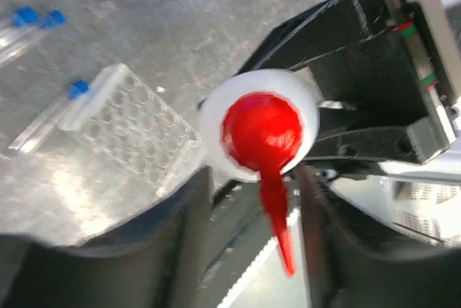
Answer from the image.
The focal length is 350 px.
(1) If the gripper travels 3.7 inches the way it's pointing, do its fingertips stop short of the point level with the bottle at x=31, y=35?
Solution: yes
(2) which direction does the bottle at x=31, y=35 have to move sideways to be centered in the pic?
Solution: right
